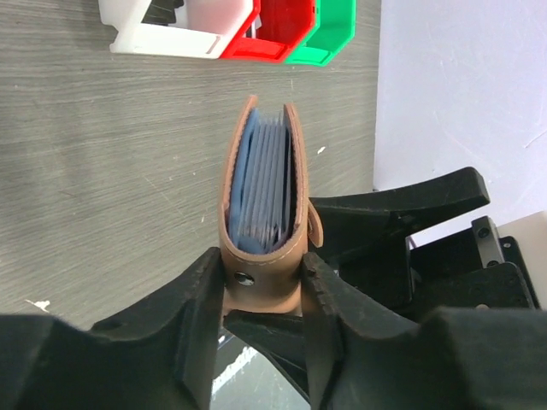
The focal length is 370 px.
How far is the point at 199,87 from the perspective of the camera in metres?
0.407

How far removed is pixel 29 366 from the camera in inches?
1.26

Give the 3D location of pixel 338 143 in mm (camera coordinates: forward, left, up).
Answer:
(732, -129, 122)

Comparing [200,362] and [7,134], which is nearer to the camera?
[200,362]

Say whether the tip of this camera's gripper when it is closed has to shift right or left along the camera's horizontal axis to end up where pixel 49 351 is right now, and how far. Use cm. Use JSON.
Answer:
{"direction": "left", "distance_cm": 1.6}

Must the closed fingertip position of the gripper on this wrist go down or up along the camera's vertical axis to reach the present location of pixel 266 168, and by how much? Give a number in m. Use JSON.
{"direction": "up", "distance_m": 0.032}

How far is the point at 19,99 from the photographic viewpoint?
0.263 meters

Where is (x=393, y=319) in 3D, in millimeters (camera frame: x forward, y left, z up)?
(77, -25, -24)

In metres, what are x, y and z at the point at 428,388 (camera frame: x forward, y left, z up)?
(0.040, -0.017, -0.020)

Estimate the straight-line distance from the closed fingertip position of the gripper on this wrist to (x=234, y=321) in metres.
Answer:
0.033

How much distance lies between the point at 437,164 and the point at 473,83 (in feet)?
0.603

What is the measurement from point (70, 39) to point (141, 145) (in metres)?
0.105

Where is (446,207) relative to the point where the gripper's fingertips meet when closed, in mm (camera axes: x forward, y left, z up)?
(38, -93, 18)

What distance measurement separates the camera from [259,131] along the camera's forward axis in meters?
0.141

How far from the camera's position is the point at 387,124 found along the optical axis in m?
0.890

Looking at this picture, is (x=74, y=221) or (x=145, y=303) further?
(x=74, y=221)

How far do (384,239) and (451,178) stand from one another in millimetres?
48

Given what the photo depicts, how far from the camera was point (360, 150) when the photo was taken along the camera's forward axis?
0.831 meters

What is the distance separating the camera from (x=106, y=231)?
337mm

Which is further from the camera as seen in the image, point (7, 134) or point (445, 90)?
point (445, 90)

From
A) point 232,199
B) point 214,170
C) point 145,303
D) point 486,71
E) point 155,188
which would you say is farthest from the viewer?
point 486,71

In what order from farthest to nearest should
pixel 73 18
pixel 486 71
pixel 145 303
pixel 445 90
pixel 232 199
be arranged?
pixel 445 90, pixel 486 71, pixel 73 18, pixel 232 199, pixel 145 303

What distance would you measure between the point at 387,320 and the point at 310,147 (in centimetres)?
57.7

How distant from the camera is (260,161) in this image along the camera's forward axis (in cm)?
13.6

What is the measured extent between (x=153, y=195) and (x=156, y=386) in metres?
0.335

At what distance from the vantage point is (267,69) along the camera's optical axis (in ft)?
1.655

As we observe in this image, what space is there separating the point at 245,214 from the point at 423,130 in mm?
822
